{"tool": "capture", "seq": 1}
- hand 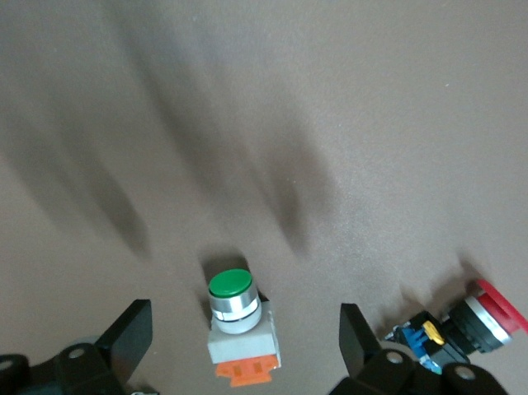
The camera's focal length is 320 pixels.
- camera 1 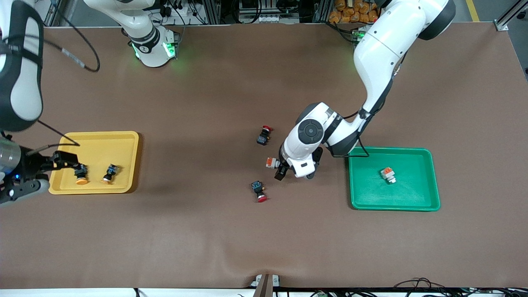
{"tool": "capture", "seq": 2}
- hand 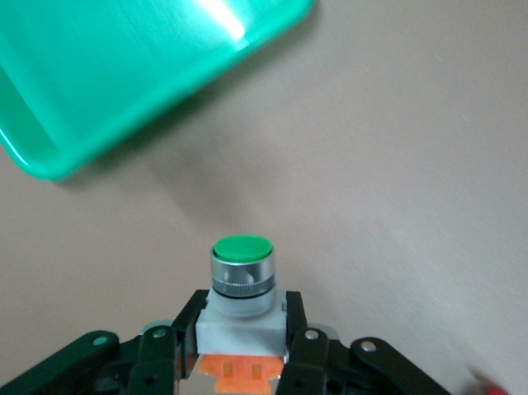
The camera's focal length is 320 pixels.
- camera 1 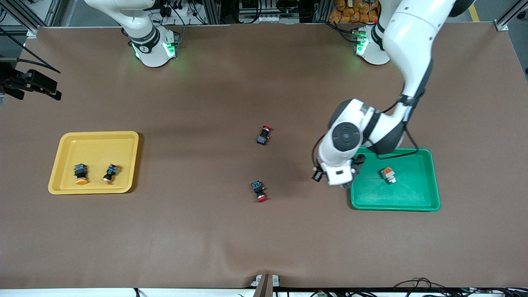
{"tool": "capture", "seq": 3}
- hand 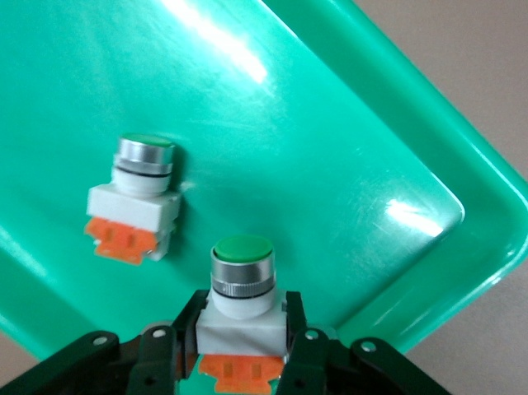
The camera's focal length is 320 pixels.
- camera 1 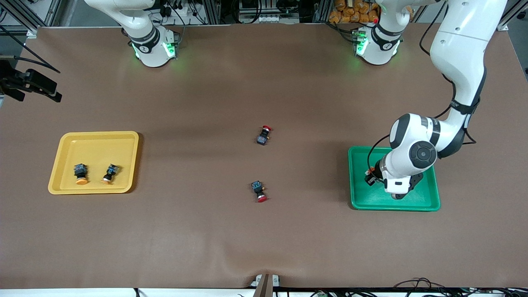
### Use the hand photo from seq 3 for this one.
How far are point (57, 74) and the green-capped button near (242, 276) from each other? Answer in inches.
The straight-line distance between point (57, 74) and the green-capped button near (242, 276) is 5.9 inches.

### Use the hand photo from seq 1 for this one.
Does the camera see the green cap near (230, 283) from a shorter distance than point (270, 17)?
No

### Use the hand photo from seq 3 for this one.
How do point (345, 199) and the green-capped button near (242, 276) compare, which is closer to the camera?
Checking point (345, 199) against the green-capped button near (242, 276), the one with less depth is the green-capped button near (242, 276).

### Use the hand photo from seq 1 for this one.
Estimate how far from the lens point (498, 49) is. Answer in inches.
The z-distance from the camera to point (498, 49) is 6.1 inches.

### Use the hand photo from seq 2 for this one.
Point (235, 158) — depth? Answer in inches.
Judging by eye, point (235, 158) is 9.7 inches from the camera.

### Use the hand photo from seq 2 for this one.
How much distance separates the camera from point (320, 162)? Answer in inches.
The distance between the camera and point (320, 162) comes out to 9.6 inches.

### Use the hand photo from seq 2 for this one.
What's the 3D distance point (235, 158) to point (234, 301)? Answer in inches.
distance from point (235, 158) to point (234, 301) is roughly 5.6 inches

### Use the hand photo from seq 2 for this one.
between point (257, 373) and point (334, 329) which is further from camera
Of the pair point (257, 373) and point (334, 329), the one farther out is point (334, 329).

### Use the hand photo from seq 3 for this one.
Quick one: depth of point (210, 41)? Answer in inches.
The distance from the camera to point (210, 41) is 6.4 inches.

